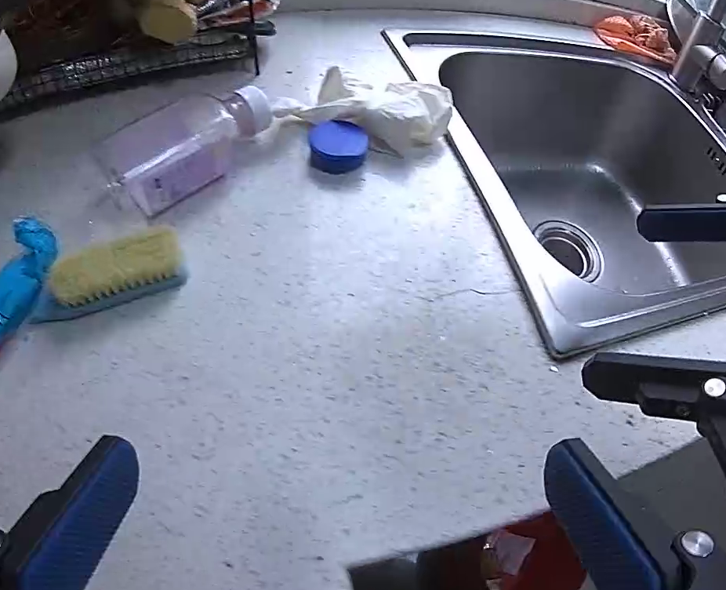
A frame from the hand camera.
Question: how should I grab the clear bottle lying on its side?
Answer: Grip it gently across the body so the thin plastic doesn't crush, and keep clear of the crumpled white material near its cap.

Question: Looking at this photo, what's the depth of the blue lid at pixel (339, 147)? (in cm)
Answer: 35.9 cm

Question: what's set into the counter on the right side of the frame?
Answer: It's a stainless steel sink with a round drain.

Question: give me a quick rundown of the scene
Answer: It's a speckled pale countertop with a few items scattered near the back and left, including a clear bottle and a brush. A metal basin is on the right, and a dark wire rack stands at the top left. Gripper fingers show at the lower and right edges.

Question: Measure the white countertop at pixel (331, 361) to the blue lid at pixel (339, 147), straight line. (in cm)
Answer: 17.2 cm

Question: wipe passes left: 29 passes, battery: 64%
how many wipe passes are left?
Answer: There are 29 passes left.

Question: Estimate depth: the crumpled white bag at pixel (393, 110). (in cm)
Answer: 36.9 cm

